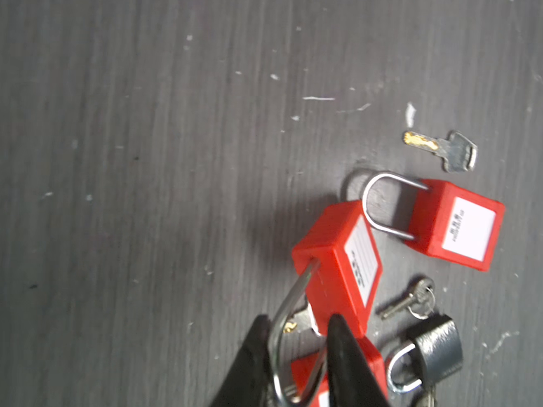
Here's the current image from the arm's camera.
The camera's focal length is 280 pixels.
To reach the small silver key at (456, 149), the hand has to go right.
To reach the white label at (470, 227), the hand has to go right.
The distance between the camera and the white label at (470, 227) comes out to 15 cm.
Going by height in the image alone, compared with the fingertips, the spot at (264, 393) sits lower.
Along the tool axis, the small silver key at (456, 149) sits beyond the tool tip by 10 cm.
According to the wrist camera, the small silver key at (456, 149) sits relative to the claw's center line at 2 cm up.
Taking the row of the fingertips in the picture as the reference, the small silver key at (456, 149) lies above it.
